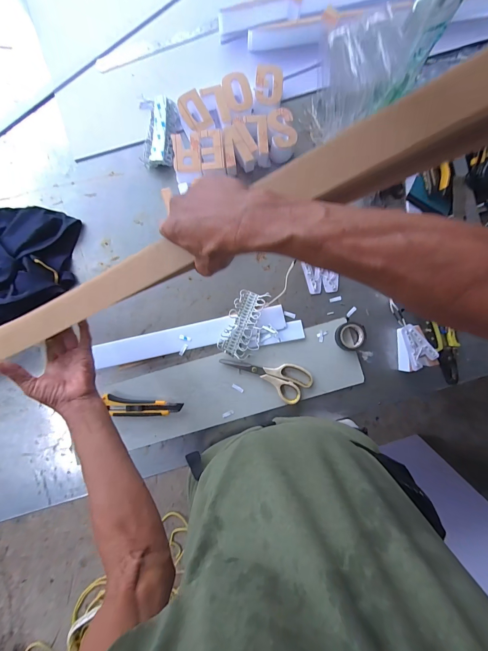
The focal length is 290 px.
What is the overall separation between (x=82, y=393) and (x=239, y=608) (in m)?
0.342

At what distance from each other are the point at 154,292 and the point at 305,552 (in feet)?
1.678

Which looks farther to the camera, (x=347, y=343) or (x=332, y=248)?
(x=347, y=343)

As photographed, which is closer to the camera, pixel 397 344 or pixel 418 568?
pixel 418 568

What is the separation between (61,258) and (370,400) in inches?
27.89

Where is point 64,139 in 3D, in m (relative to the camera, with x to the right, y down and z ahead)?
(-0.394, -0.408, 0.639)

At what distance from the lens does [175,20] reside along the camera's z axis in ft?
2.187

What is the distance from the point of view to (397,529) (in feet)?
0.745

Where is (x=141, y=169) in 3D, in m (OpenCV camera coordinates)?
(-0.225, -0.341, 0.638)

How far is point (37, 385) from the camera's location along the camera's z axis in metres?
0.427

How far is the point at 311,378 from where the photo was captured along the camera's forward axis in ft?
1.960

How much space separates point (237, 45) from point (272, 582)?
0.918 m

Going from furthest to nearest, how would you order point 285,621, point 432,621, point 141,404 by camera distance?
point 141,404
point 285,621
point 432,621

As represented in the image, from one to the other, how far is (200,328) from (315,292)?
256 millimetres

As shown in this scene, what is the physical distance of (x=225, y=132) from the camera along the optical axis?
59.6 centimetres

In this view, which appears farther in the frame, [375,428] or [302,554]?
[375,428]

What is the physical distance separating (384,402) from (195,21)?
95.6 cm

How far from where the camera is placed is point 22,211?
626 mm

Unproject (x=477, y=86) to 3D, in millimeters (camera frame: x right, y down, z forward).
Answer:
(180, -184, 225)

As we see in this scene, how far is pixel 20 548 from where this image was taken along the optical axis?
130.4cm

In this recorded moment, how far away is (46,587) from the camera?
1.285 meters

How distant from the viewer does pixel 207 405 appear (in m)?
0.597

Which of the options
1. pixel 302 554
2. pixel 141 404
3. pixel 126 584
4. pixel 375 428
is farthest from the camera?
pixel 375 428
